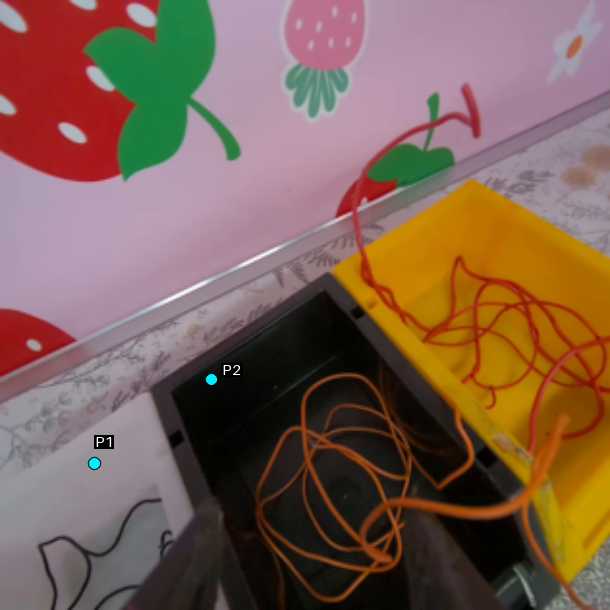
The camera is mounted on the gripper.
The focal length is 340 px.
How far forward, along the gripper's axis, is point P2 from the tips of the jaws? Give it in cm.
about 10.0 cm
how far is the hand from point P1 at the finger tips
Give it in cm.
about 14.9 cm
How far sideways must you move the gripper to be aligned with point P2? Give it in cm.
left: 5.8 cm
